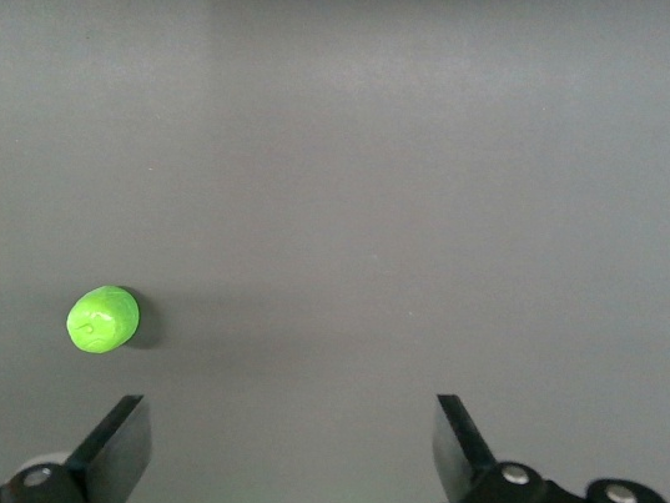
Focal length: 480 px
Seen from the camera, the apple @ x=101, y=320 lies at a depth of 54.2 centimetres.
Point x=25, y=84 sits 54.8 centimetres from the camera.
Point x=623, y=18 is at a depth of 55.3 centimetres.
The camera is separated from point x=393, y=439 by 65.3 centimetres.
